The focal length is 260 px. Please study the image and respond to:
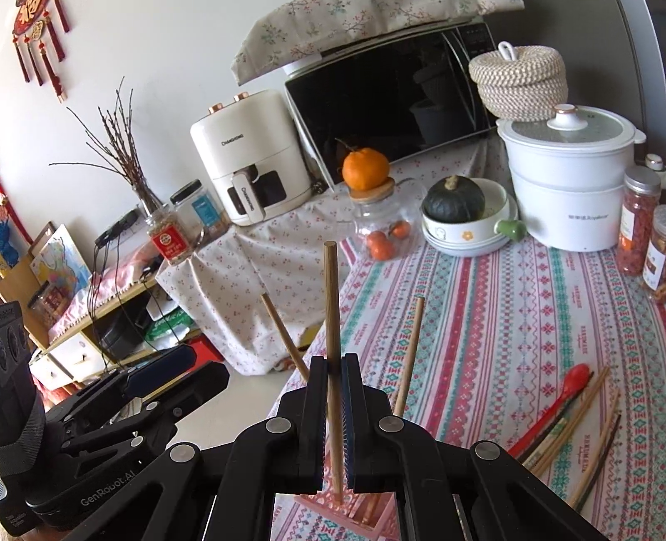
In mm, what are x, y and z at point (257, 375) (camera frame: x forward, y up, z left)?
(926, -305, 246)

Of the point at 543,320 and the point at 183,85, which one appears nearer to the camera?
the point at 543,320

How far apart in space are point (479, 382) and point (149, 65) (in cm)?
113.5

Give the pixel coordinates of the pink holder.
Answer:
[328, 505]

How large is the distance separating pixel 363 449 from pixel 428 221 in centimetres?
45.6

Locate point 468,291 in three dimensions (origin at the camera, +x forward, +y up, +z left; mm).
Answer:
(425, -17, -199)

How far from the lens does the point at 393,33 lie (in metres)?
0.448

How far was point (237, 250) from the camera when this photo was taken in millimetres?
740

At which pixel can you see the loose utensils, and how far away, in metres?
[580, 415], 0.217 metres

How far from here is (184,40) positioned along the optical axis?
2.060 feet

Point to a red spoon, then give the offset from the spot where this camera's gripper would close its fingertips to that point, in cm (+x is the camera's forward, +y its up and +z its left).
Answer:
(576, 374), offset (11.8, -6.8, -26.5)

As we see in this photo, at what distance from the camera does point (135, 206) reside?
0.910m

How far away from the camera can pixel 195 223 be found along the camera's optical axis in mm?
732

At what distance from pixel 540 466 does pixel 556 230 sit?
33.1cm

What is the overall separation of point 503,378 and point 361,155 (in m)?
0.403

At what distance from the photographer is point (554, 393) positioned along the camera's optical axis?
25.5 centimetres

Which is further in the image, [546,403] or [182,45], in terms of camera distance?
[182,45]

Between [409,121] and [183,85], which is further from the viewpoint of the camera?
[183,85]

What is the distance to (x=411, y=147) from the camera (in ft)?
1.945

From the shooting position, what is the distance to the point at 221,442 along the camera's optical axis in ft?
2.544
